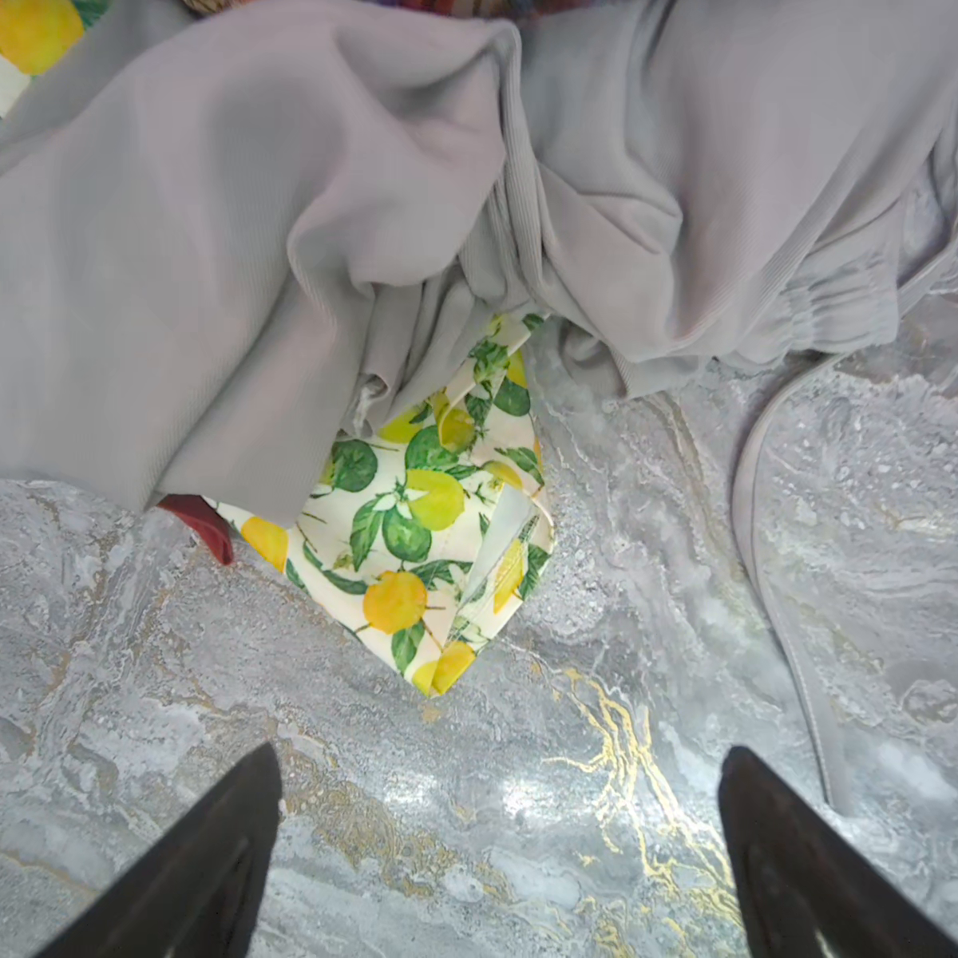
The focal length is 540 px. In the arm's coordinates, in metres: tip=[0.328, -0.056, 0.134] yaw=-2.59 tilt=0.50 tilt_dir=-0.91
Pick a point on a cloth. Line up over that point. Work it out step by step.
Cloth: at (401, 532)
Spot straight below the gripper: (511, 619)
Offset right in the image ≈ -0.043 m
Offset up in the image ≈ 0.033 m
Image right, in the arm's axes = (cos(yaw), sin(yaw)) = (cos(-2.59), sin(-2.59)) = (-0.852, -0.524)
Image up, in the arm's axes = (-sin(yaw), cos(yaw)) = (0.524, -0.852)
Move = offset right * image right + offset up * image up = -0.043 * (-0.852, -0.524) + 0.033 * (0.524, -0.852) = (0.054, -0.006) m
Target = tip + move = (0.328, -0.056) + (0.054, -0.006) = (0.382, -0.062) m
Distance to move = sqrt(0.054^2 + (-0.006)^2) = 0.054 m
Lined up to begin with (within 0.02 m)? 0.054 >= 0.02, so no
